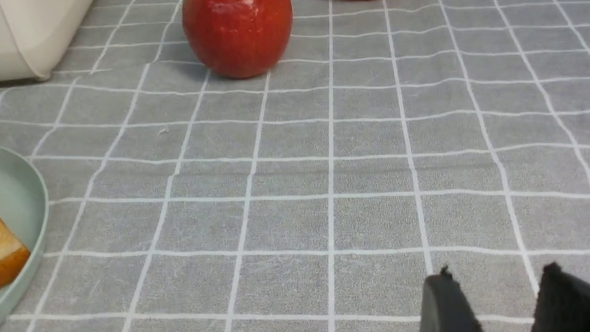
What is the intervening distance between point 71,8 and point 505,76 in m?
0.36

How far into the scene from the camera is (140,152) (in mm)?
368

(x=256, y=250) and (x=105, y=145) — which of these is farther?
(x=105, y=145)

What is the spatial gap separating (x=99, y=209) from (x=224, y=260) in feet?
0.30

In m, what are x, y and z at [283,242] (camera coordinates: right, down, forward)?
(-0.006, 0.042, 0.298)

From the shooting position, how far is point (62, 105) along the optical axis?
41.3cm

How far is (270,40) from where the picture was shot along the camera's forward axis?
40.4 cm

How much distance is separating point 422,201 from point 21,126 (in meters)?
0.29

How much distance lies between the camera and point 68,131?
0.39 m

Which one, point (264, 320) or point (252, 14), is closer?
point (264, 320)

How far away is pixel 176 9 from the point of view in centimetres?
54.0

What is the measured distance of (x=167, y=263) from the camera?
29.0cm

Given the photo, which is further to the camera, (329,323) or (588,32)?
(588,32)

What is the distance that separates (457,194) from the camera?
0.32 m

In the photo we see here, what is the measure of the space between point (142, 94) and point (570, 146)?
0.30 meters

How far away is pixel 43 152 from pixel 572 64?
1.275 ft

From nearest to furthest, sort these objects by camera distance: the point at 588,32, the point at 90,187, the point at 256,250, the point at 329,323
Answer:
the point at 329,323
the point at 256,250
the point at 90,187
the point at 588,32

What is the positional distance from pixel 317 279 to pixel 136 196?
0.13 meters

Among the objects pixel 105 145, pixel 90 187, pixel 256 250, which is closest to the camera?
pixel 256 250

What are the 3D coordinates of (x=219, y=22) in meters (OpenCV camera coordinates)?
(-0.054, -0.102, 0.388)

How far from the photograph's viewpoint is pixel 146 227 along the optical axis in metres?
0.31

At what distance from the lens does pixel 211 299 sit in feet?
0.89

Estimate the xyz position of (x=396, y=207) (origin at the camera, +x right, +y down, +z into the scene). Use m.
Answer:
(0.058, 0.024, 0.310)
